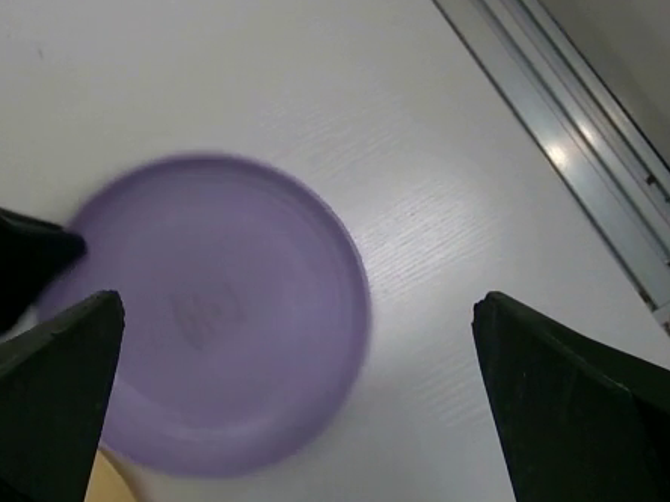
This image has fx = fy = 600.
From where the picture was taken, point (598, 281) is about 0.390 m away.
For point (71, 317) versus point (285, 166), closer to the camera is point (71, 317).
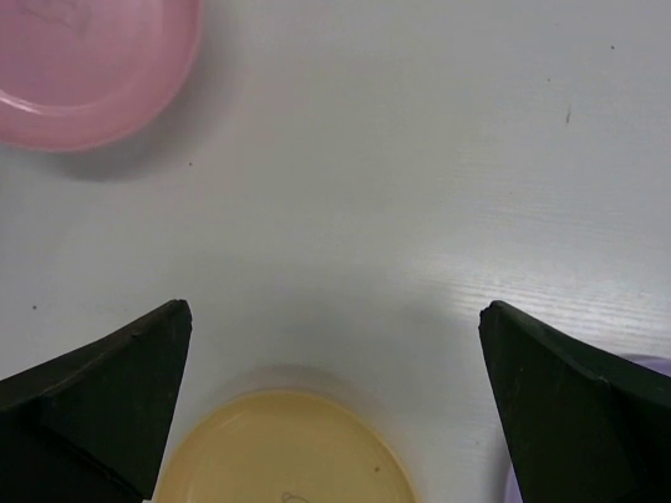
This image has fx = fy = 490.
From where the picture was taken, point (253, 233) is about 0.394 m away.
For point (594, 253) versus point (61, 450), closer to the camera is point (61, 450).
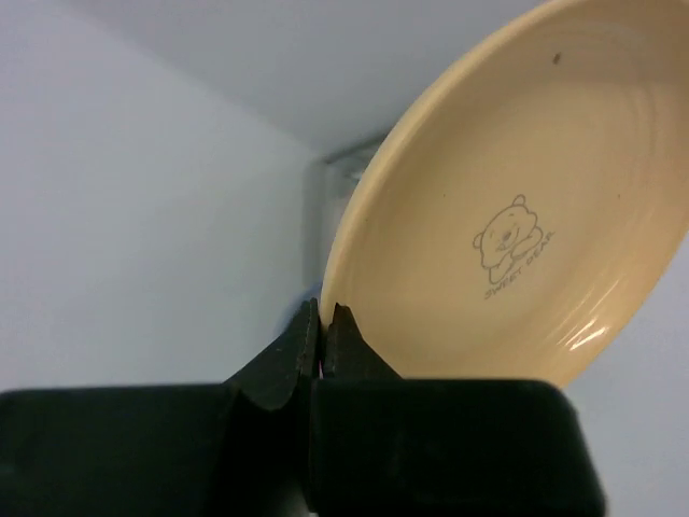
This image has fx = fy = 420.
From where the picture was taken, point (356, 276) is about 0.139 m away.
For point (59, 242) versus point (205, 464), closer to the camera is point (205, 464).
